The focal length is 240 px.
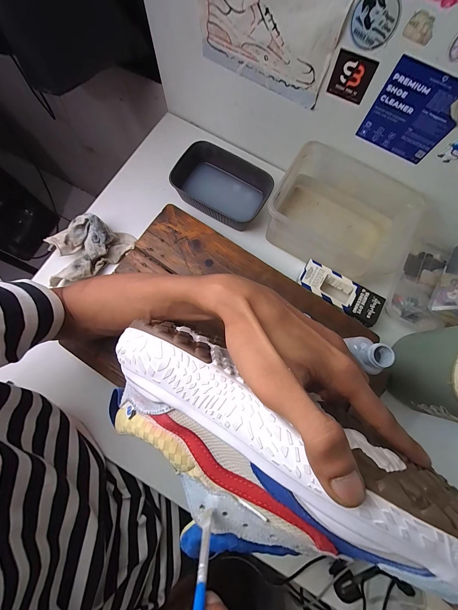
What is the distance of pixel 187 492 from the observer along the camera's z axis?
18.1 cm

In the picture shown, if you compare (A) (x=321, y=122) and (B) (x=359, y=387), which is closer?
(B) (x=359, y=387)

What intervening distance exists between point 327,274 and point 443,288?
186 millimetres

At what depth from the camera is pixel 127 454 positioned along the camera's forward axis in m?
0.389

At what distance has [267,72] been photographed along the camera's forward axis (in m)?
0.354

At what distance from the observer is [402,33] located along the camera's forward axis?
25.6 centimetres

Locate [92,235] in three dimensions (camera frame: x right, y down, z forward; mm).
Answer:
(-227, -115, 407)

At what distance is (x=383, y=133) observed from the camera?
0.347 m

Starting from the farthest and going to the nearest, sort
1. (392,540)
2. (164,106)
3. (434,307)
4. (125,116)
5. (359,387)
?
1. (125,116)
2. (164,106)
3. (434,307)
4. (359,387)
5. (392,540)

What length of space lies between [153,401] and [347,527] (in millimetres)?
138

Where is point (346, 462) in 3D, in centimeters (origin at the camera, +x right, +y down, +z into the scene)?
(5.3, 7.2, 11.1)

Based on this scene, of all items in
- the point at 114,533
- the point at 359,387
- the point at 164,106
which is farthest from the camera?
the point at 164,106

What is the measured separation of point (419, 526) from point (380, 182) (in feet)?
1.399

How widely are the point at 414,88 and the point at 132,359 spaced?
16.98 inches

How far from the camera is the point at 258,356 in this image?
0.147 meters

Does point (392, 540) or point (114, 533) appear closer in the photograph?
point (392, 540)

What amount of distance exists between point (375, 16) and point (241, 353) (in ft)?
1.241

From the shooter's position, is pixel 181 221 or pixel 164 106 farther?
pixel 164 106

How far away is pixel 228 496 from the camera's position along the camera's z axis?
171mm

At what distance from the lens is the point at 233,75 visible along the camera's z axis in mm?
385

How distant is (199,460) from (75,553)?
26.1 centimetres

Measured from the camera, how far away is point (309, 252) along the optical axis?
1.336 feet

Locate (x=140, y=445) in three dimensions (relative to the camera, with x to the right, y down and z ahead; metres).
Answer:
(-0.146, 0.233, 0.405)
